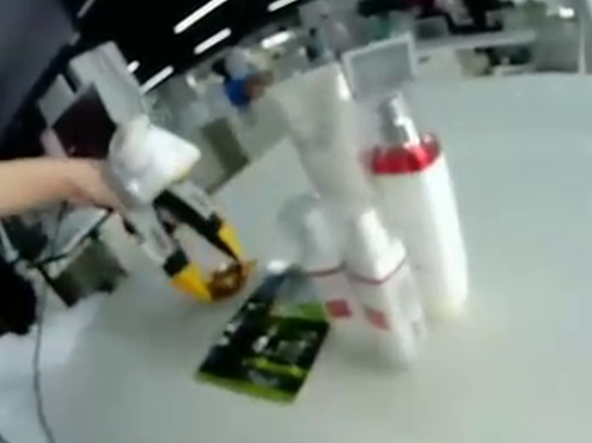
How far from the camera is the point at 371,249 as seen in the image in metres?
0.181

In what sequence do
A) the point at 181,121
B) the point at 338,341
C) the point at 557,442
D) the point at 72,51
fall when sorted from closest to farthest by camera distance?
1. the point at 557,442
2. the point at 338,341
3. the point at 72,51
4. the point at 181,121

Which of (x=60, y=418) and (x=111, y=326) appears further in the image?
(x=111, y=326)

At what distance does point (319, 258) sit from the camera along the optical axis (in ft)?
0.677

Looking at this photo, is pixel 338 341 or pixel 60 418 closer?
pixel 338 341

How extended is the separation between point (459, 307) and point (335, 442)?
129mm

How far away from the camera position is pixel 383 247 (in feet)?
0.598

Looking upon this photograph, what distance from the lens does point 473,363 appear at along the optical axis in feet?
0.644

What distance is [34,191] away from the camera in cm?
32.0

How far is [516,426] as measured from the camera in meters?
0.147

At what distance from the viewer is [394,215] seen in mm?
212

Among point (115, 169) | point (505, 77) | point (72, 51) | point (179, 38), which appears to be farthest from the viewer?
point (179, 38)

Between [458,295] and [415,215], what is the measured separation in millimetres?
73

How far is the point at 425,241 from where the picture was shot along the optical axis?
21.0cm

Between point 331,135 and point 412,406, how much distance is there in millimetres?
173

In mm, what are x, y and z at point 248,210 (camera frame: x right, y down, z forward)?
(-80, -20, 612)

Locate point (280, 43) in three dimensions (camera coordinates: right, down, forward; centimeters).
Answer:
(-16.0, -223.5, 408.8)

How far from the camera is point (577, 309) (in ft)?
0.630

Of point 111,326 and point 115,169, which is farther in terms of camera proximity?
point 111,326

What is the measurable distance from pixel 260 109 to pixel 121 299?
8.447 feet

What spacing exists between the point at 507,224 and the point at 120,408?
1.394 feet

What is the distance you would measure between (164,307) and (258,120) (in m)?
2.696

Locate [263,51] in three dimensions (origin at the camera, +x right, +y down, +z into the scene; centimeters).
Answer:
(-35.1, -205.8, 397.7)
